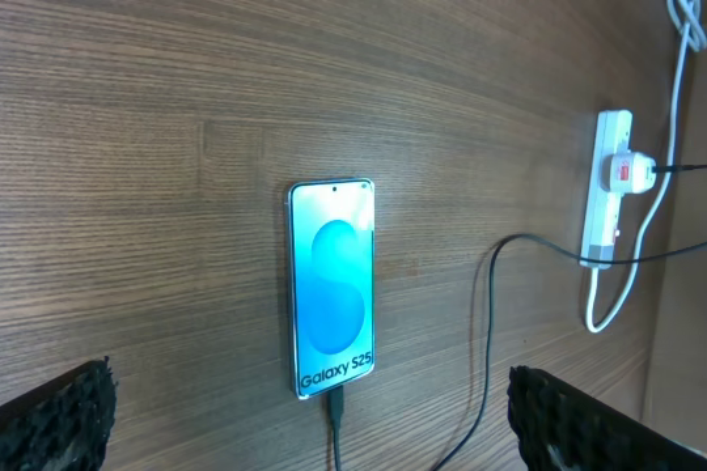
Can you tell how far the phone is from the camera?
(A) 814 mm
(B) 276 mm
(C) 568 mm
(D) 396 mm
(B) 276 mm
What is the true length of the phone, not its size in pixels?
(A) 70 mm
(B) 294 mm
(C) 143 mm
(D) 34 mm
(C) 143 mm
